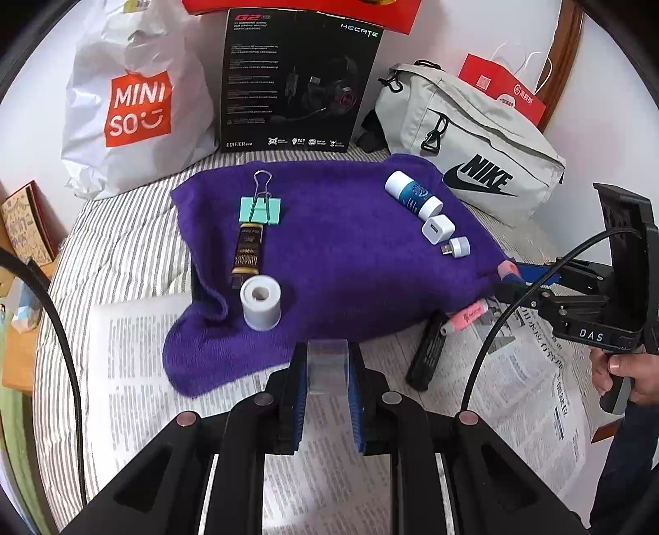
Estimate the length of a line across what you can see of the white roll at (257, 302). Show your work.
Actual size ≈ 2.6 cm
Endpoints: (242, 303), (280, 302)
Size in pixels = √((280 - 242)² + (303 - 302)²) = 38 px
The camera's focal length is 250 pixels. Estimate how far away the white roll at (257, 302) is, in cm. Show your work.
Depth = focal length · actual size / size in pixels = 250 · 2.6 / 38 = 17.1 cm
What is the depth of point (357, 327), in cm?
18.7
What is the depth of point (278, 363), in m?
0.176
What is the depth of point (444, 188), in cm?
32.1
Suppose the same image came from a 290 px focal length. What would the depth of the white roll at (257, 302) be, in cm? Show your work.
Depth = focal length · actual size / size in pixels = 290 · 2.6 / 38 = 19.8 cm
